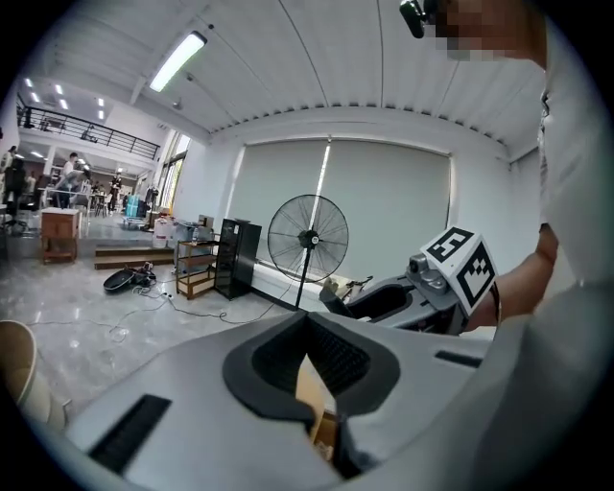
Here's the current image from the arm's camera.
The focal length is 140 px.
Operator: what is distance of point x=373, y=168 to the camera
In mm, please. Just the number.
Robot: 1760
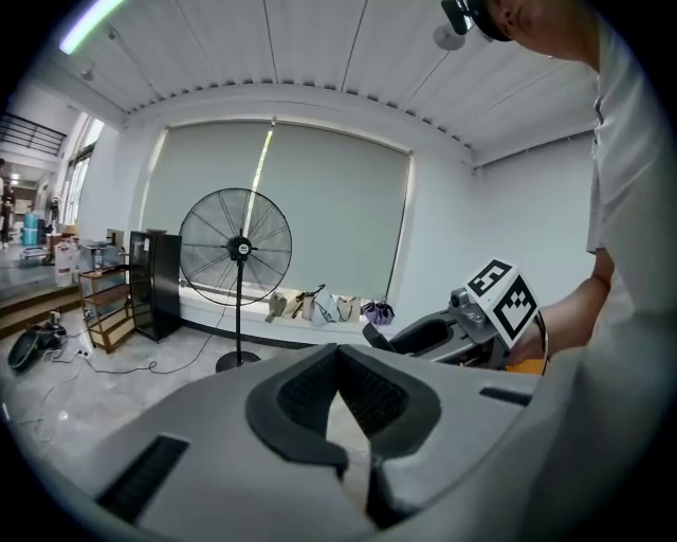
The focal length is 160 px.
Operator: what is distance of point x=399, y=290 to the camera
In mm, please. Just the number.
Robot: 1751
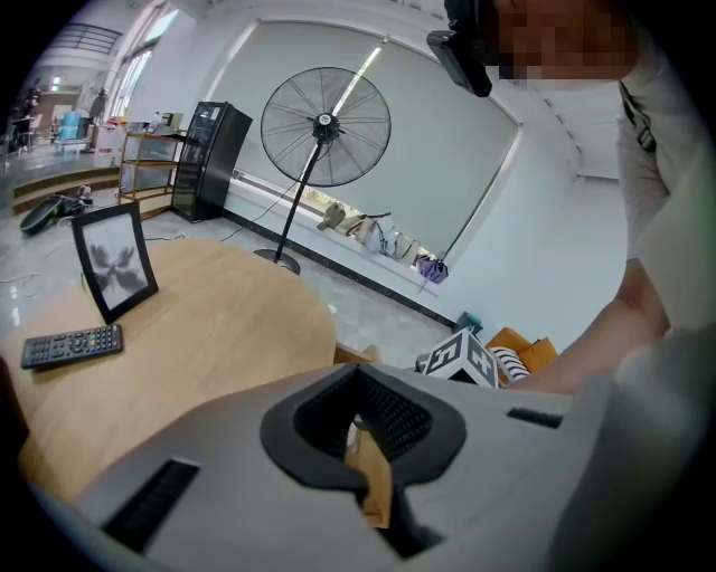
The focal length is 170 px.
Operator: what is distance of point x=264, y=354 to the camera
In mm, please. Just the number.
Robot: 238
